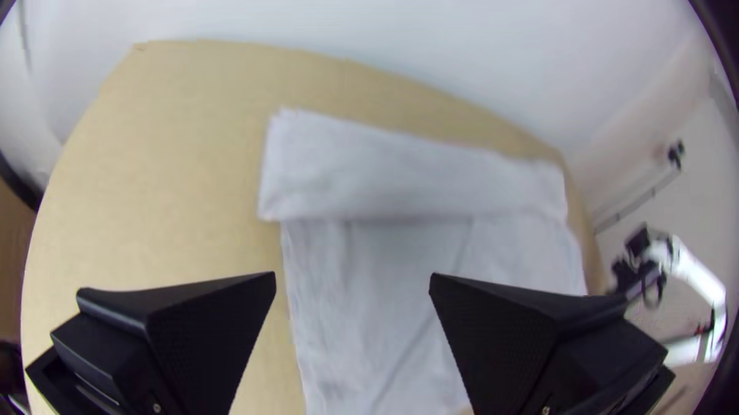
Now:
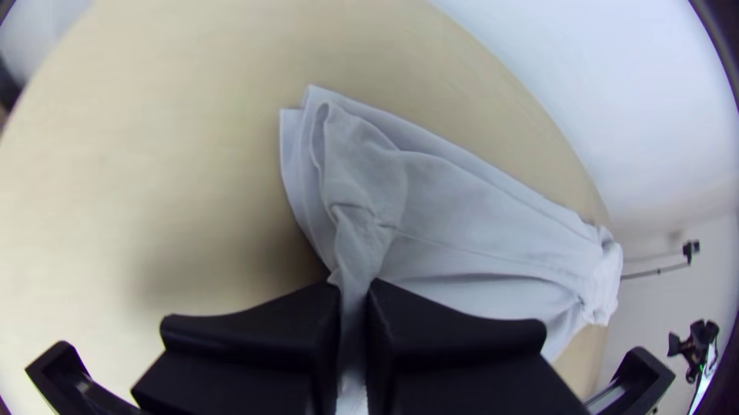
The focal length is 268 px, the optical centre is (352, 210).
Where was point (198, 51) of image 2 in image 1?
[138, 126]
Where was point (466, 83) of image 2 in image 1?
[281, 95]
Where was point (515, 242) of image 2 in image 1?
[322, 171]
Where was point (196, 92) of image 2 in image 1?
[138, 142]
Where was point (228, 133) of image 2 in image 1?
[149, 153]
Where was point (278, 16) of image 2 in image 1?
[169, 102]
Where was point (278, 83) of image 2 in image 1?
[168, 131]
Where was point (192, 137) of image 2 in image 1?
[137, 156]
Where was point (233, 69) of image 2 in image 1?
[151, 130]
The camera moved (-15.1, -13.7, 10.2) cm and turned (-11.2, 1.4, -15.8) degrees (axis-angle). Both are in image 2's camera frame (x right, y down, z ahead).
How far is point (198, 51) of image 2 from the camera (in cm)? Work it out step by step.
Match in image 1: (138, 126)
Lens distortion: too large to triangulate
Depth by eye ~ 10.2 cm
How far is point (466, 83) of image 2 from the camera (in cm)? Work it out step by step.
Match in image 1: (281, 95)
Lens distortion: too large to triangulate
Depth by eye ~ 20.1 cm
